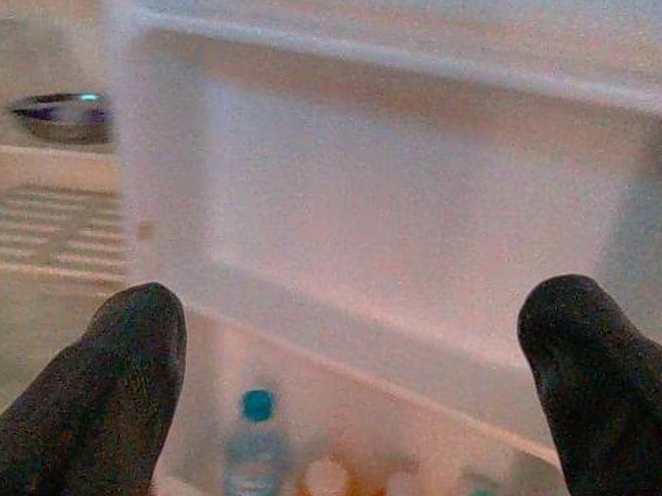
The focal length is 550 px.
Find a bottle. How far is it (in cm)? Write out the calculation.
Position in the image: (254, 467)
Edges: (225, 450), (285, 450)
Apparent size = 285 - 225 = 60 px
Actual size: about 5.6 cm
Distance = focal length * actual size / apparent size = 550 * 5.6 / 60 = 51.3 cm
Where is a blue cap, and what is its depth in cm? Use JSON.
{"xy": [258, 402], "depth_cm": 48.0}
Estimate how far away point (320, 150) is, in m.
0.350
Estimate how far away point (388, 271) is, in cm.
36.5
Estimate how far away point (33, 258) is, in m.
0.683
